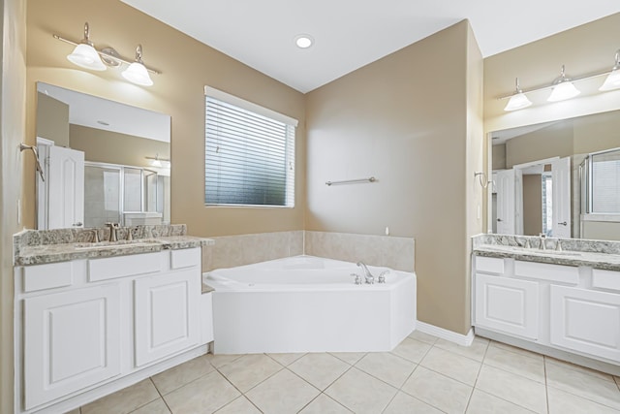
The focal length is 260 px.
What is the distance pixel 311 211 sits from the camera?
3514 mm

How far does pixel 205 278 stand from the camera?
2.27m

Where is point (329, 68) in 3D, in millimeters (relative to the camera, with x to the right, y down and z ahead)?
(227, -1585, 3010)

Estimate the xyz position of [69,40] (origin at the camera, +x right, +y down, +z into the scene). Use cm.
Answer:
(-165, -115, 181)

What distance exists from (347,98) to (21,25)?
2670 millimetres

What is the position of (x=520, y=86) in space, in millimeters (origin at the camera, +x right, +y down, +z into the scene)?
(1964, -1120, 2453)

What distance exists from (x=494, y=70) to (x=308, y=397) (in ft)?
10.7

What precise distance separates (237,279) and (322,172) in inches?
65.2

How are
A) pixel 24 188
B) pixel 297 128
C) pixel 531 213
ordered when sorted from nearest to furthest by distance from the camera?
pixel 24 188
pixel 531 213
pixel 297 128

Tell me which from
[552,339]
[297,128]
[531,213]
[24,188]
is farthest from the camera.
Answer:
[297,128]

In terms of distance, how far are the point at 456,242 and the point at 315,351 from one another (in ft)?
4.92

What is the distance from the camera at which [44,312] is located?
1.34m

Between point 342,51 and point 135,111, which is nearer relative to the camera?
point 135,111

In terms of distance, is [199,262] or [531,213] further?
[531,213]

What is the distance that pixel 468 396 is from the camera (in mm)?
1604

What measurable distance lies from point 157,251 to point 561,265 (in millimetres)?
2871

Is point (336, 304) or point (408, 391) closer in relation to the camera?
point (408, 391)

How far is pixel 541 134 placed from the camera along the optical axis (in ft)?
7.87

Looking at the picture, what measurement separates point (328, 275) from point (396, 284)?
0.83 m

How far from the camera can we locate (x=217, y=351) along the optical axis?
81.0 inches

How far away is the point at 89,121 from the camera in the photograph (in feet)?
6.16

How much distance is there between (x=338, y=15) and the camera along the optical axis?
2203mm

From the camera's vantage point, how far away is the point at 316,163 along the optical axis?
347 cm
